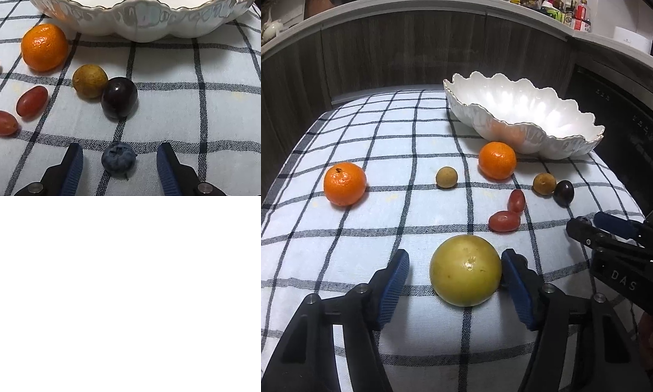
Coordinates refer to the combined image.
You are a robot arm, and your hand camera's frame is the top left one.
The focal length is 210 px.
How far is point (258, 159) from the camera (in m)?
0.119
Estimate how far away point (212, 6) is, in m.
0.129
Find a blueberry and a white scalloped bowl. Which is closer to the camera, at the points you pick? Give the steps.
Blueberry: pixel (118, 158), depth ≈ 11.9 cm
White scalloped bowl: pixel (150, 25), depth ≈ 14.4 cm
Compare the depths: 11.9 < 14.4
Closer: blueberry
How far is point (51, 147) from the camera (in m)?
0.139
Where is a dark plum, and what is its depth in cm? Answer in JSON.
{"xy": [118, 97], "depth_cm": 14.2}
